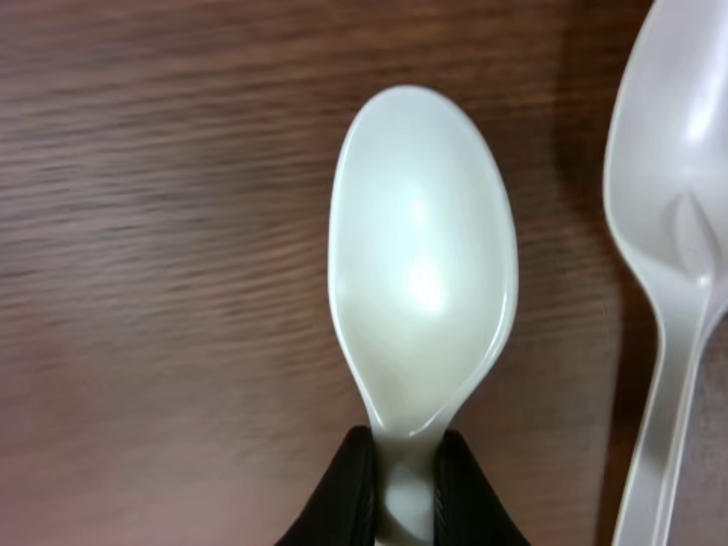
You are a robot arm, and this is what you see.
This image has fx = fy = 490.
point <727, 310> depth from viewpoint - 9.0 cm
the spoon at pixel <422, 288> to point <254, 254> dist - 3.4 cm
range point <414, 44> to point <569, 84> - 2.8 cm
